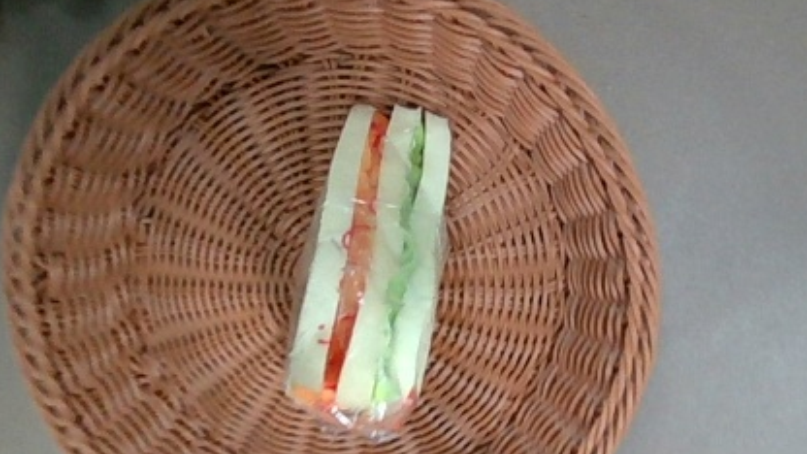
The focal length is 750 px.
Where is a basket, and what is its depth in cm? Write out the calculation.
Position in the image: (111, 127)
Edge pixels: (4, 275), (658, 275)
Span in pixels = 658 - 4 = 654 px
Physical span ~ 29.3 cm
Depth = focal length * physical span / span in pixels = 750 * 29.3 / 654 = 33.6 cm
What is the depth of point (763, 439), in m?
0.398
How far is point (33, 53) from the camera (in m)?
0.377
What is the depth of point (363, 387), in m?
0.263
